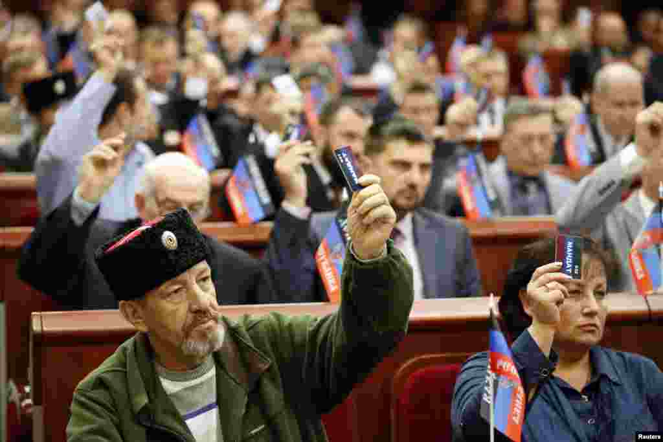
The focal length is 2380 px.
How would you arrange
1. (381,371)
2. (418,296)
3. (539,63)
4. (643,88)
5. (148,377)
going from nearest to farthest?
1. (148,377)
2. (381,371)
3. (418,296)
4. (643,88)
5. (539,63)

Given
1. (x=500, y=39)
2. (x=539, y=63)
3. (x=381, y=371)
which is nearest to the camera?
(x=381, y=371)

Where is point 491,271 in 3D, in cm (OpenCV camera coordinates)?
(67, 21, 993)

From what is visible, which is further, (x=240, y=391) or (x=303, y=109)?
(x=303, y=109)

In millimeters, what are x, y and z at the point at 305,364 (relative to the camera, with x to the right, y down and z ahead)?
(-60, 335, 5551)

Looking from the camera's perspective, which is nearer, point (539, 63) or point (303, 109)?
point (303, 109)

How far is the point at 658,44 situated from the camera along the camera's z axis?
22.6m

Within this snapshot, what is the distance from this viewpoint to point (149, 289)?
5398 millimetres

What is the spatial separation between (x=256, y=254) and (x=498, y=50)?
12.6 m

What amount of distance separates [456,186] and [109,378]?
6089 mm

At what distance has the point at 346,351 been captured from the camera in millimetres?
5328

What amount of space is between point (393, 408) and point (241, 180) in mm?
3433

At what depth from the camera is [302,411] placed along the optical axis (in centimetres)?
558

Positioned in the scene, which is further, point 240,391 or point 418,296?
point 418,296

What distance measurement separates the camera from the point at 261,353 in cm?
553

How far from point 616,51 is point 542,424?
1530 centimetres

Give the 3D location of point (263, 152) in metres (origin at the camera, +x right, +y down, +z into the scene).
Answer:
(-0.32, -0.32, 10.99)

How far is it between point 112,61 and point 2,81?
26.2 ft

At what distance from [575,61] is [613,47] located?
1.22ft

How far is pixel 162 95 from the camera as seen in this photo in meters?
16.2

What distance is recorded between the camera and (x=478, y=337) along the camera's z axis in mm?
6930

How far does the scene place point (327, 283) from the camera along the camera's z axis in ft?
23.5

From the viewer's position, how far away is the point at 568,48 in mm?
22219
